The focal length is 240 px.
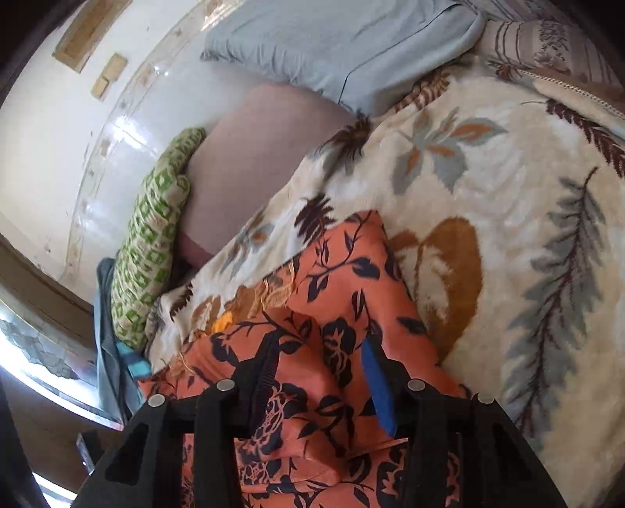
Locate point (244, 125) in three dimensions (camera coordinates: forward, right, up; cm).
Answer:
(40.5, -14.8, 30.7)

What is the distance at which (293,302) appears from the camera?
0.739 ft

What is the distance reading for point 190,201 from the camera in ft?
1.526

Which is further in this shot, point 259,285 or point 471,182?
point 259,285

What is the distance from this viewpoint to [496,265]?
131 mm

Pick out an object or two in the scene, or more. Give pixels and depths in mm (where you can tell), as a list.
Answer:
- mauve sheet (254, 148): 415 mm
- pale blue pillow (344, 42)
- blanket (508, 187): 143 mm

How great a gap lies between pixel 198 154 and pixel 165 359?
1.568 ft

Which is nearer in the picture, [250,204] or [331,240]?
[331,240]

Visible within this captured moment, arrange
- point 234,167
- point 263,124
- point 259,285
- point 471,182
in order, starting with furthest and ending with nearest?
point 234,167, point 263,124, point 259,285, point 471,182

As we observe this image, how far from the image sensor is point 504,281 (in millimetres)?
122

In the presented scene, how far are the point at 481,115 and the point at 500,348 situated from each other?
0.260 meters

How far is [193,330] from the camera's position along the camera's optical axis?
0.401 m

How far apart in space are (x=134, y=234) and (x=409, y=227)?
1.819 feet

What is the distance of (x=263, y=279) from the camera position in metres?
0.292

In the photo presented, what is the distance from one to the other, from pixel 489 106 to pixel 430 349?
29.6cm

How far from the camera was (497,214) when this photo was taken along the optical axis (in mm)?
144

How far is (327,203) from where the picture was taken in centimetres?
29.2

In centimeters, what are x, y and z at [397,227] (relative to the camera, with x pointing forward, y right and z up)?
(21.0, 7.4, 4.4)
